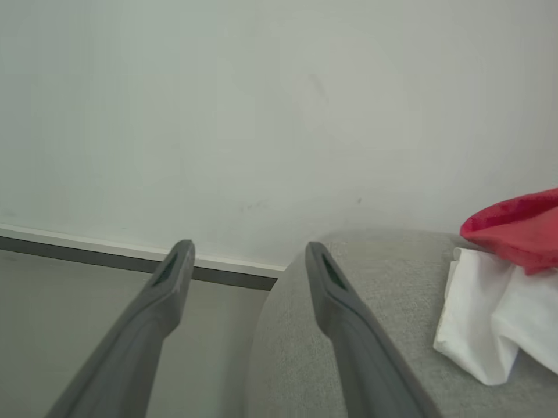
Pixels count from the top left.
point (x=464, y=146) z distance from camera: 49 cm
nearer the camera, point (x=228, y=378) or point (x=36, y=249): point (x=228, y=378)
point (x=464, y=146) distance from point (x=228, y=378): 53 cm
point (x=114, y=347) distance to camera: 6 cm
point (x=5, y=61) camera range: 39 cm
